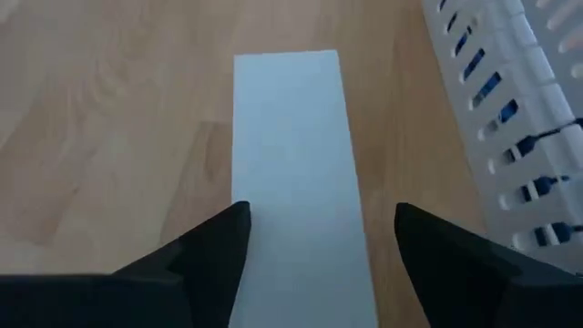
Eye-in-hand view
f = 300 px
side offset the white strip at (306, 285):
6 mm to the left
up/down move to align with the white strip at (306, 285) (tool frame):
23 mm down
